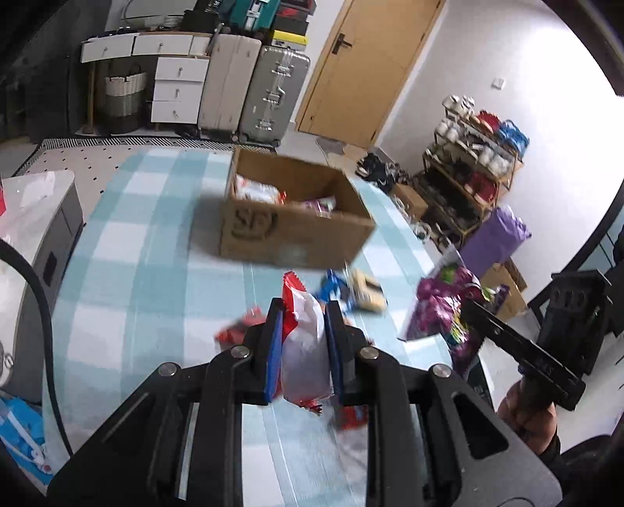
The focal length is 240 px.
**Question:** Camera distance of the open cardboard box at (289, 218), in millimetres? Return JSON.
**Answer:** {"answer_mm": 303}

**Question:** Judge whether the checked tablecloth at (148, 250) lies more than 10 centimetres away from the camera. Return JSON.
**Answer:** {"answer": true}

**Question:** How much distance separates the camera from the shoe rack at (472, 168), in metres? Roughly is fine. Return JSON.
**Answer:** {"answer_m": 1.37}

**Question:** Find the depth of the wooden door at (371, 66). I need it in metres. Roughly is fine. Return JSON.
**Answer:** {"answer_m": 1.84}

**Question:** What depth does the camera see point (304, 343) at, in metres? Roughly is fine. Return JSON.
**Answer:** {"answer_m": 0.10}

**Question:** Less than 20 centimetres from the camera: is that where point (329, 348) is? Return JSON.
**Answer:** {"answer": true}

